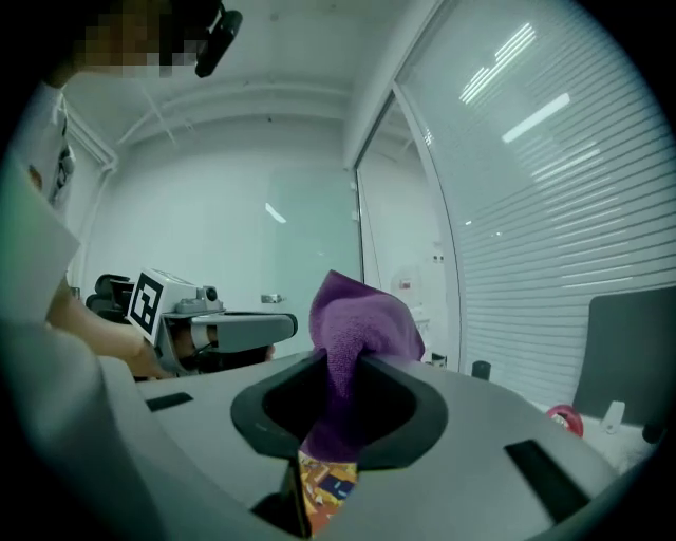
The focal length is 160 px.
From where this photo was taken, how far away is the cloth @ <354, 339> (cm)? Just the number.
10.2
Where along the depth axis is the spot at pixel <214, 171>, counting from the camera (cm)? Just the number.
150.0
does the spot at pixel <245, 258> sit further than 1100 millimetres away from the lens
yep
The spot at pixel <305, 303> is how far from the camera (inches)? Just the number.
52.6
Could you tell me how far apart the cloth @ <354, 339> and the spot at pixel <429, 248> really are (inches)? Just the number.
89.4
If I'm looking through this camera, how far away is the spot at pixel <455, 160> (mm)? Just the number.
442
